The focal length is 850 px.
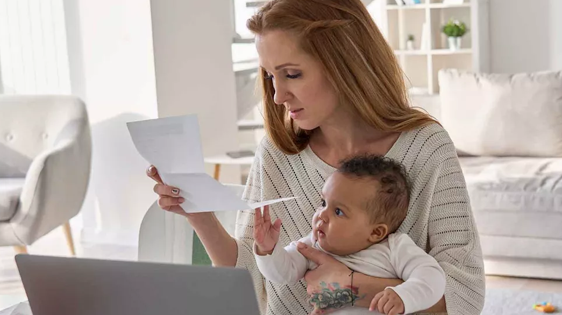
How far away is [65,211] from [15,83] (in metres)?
1.50

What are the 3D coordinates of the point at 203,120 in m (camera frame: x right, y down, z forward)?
(-0.44, -0.21, 4.88)

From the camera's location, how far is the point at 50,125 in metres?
4.41

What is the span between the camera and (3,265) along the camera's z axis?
14.7 ft

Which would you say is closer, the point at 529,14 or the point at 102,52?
the point at 102,52

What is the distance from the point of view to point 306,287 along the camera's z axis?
1.62 metres

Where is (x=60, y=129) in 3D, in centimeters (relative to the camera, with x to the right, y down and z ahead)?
(-112, -14, 436)

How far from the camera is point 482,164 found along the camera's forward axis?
4.10 meters

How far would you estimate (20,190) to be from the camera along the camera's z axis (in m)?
3.90

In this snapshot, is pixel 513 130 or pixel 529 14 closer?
pixel 513 130

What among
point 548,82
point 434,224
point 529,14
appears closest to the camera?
point 434,224

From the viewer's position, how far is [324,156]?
5.63ft

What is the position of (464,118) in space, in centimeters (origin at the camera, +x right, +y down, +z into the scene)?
(94, -20, 432)

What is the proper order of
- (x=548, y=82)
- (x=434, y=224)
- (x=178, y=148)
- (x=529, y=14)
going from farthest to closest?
1. (x=529, y=14)
2. (x=548, y=82)
3. (x=434, y=224)
4. (x=178, y=148)

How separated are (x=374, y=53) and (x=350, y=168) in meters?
0.22

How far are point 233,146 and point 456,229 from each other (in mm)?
3593

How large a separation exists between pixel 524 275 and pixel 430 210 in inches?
92.3

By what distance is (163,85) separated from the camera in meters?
4.67

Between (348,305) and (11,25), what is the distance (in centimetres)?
437

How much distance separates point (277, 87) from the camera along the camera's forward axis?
1.55m

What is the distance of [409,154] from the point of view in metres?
1.63

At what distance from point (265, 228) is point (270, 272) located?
0.10m

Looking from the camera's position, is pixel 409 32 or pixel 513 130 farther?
pixel 409 32
